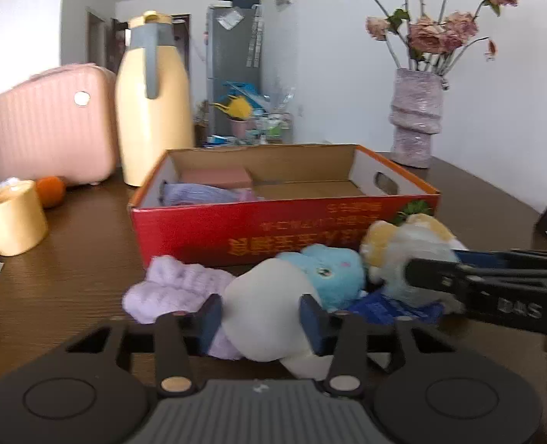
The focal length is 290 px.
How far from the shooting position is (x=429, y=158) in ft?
2.129

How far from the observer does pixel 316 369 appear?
0.463 feet

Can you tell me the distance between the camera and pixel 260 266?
0.515 ft

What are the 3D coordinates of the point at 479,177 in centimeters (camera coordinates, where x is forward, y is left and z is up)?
(64.0, -56.7, 12.4)

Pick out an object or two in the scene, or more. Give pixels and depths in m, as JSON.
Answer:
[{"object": "red cardboard box", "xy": [283, 226], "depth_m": 0.275}, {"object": "white plush", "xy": [268, 307], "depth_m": 0.140}, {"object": "yellow mug", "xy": [14, 219], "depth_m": 0.260}, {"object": "pink case", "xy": [52, 126], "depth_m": 0.398}, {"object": "blue plush", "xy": [326, 272], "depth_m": 0.220}, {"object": "yellow thermos jug", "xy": [152, 99], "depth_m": 0.408}]

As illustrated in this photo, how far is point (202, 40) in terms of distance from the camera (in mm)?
3788

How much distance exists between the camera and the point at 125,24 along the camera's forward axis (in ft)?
10.760

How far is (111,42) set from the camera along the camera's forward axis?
3058 mm

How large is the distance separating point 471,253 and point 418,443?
7.60 inches

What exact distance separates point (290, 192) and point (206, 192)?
160 millimetres

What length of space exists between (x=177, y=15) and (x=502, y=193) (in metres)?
4.830

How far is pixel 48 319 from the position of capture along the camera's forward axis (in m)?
0.195

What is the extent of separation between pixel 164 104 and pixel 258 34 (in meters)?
2.830

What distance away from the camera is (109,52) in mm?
3073

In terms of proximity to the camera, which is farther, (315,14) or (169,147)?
(315,14)

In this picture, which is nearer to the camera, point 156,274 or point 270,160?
point 156,274

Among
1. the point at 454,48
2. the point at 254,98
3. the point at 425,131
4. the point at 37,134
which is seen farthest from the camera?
the point at 254,98

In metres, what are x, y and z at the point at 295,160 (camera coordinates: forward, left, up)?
(0.481, -0.037, 0.105)
